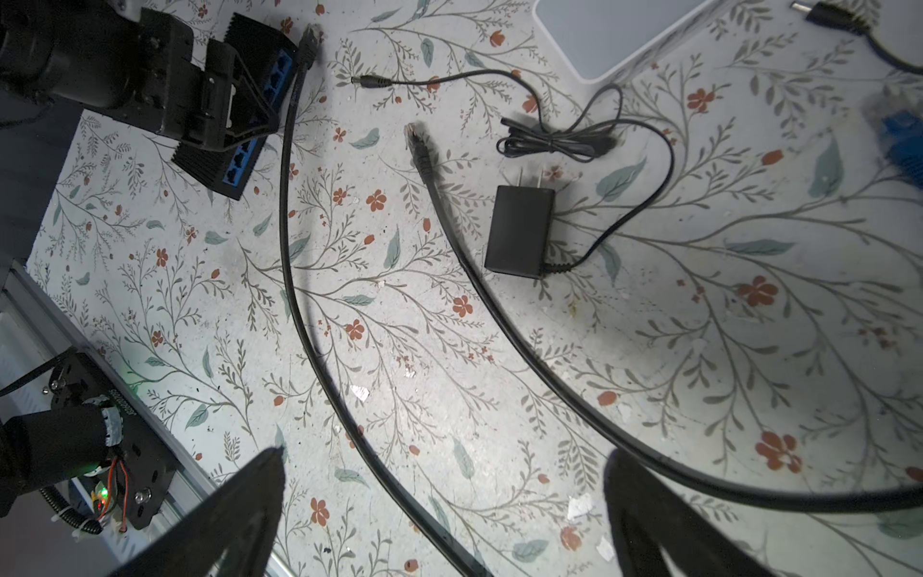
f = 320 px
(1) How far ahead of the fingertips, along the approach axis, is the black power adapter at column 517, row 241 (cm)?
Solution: 12.0 centimeters
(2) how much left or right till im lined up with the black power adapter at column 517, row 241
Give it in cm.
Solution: 4.5 centimeters to the right
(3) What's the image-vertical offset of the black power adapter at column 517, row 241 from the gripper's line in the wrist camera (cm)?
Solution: 2.0 centimeters up
